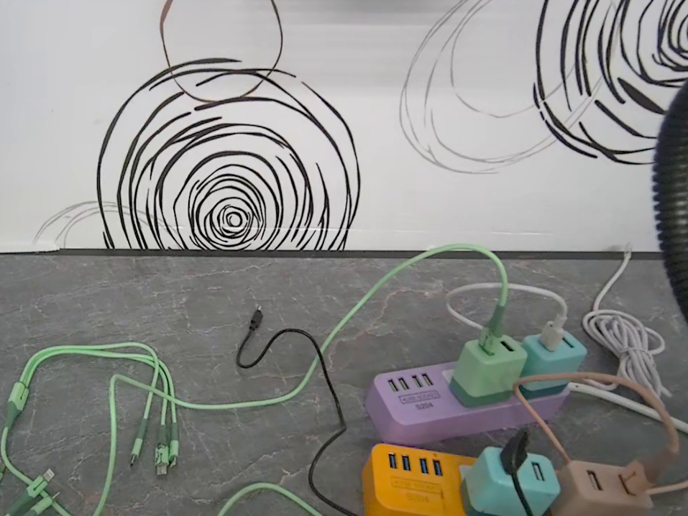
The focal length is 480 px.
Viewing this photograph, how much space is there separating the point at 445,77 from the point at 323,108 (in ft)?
0.41

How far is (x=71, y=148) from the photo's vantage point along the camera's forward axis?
1.642ft

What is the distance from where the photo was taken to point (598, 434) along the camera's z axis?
1.549 feet

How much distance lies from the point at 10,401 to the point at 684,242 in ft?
1.36

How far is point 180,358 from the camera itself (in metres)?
0.43

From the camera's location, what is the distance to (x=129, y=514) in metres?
0.31

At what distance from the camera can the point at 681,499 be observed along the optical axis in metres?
0.44

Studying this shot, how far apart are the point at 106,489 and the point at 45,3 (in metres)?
0.43

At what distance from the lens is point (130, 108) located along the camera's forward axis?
0.50 metres

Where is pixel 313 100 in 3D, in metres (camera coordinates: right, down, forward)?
(-0.038, -0.158, 0.550)

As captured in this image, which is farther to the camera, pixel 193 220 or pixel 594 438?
pixel 193 220

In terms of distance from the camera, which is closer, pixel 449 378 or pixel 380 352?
pixel 449 378

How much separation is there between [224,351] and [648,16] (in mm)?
509

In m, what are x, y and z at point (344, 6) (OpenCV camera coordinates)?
(-0.007, -0.226, 0.508)

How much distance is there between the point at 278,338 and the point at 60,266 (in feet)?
0.87

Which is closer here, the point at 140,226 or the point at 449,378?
the point at 449,378

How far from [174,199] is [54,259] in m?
0.16

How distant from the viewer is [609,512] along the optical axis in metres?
0.33

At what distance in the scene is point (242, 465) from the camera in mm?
362

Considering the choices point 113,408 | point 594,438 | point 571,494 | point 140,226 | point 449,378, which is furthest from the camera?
point 140,226

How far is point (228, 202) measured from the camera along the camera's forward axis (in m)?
0.58

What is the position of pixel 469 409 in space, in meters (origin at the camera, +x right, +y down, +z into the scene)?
(0.093, 0.115, 0.419)

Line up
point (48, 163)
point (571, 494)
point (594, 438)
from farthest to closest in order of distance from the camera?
point (48, 163) → point (594, 438) → point (571, 494)
